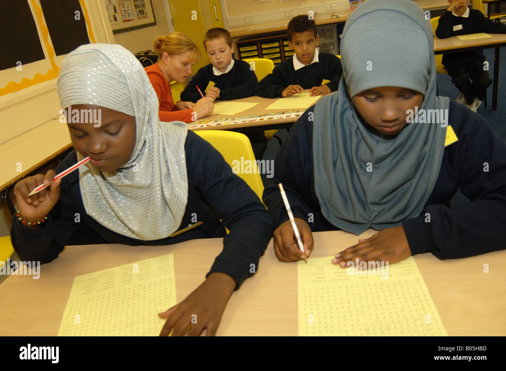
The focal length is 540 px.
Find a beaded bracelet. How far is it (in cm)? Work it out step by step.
Location: (30, 222)
Endpoints: (18, 218), (45, 220)
Apparent size = √((45 − 18)² + (220 − 218)²) = 27 px
Real size ≈ 5.4 cm
Distance from the camera = focal length × real size / apparent size = 540 × 5.4 / 27 = 108.0 cm
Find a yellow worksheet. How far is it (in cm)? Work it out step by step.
Location: (365, 301)
Endpoints: (298, 294), (436, 309)
Apparent size = √((436 − 298)² + (309 − 294)²) = 139 px
Real size ≈ 21.8 cm
Distance from the camera = focal length × real size / apparent size = 540 × 21.8 / 139 = 84.7 cm
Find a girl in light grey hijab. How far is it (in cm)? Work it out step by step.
Location: (141, 188)
Endpoints: (57, 82), (232, 291)
Apparent size = √((232 − 57)² + (291 − 82)²) = 273 px
Real size ≈ 53.1 cm
Distance from the camera = focal length × real size / apparent size = 540 × 53.1 / 273 = 105.0 cm
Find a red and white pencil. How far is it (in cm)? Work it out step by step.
Location: (60, 176)
Endpoints: (28, 195), (89, 158)
Apparent size = √((89 − 28)² + (195 − 158)²) = 71 px
Real size ≈ 13.0 cm
Distance from the camera = focal length × real size / apparent size = 540 × 13.0 / 71 = 98.9 cm
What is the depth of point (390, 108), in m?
0.933
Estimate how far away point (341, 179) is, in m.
1.072
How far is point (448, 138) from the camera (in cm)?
99.1
